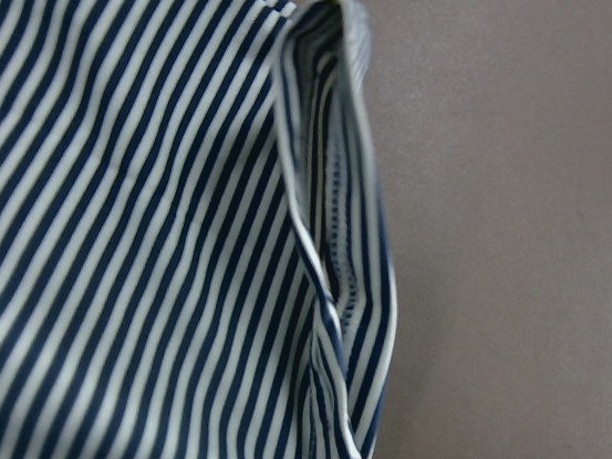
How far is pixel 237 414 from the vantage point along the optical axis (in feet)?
0.518

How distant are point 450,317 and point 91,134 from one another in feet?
0.440

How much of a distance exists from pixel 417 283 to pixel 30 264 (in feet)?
0.402

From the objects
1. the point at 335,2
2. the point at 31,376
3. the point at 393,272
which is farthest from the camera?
the point at 393,272

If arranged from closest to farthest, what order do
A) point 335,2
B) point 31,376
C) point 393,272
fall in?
point 31,376 → point 335,2 → point 393,272

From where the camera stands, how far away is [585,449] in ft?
0.625

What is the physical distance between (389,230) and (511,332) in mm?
60

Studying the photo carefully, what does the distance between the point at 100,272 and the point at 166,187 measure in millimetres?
32

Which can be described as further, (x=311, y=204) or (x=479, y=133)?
(x=479, y=133)

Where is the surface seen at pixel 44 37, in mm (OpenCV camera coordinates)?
(-79, -58, 154)

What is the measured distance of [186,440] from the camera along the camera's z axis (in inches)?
5.93

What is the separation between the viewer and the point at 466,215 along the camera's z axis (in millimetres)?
188

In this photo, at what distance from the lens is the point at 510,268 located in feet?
0.626

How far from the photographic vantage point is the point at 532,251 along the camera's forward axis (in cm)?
19.4

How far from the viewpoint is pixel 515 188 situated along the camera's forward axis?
19.5 centimetres

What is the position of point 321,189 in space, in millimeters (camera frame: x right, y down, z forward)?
(5, -13, 167)

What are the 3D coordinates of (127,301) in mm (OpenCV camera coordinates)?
(-53, 21, 151)

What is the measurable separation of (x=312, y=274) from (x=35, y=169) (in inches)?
3.45

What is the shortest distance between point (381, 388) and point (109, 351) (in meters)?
0.083

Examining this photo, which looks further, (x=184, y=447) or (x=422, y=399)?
(x=422, y=399)

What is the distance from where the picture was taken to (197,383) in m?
0.156

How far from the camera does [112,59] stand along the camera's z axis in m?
0.157
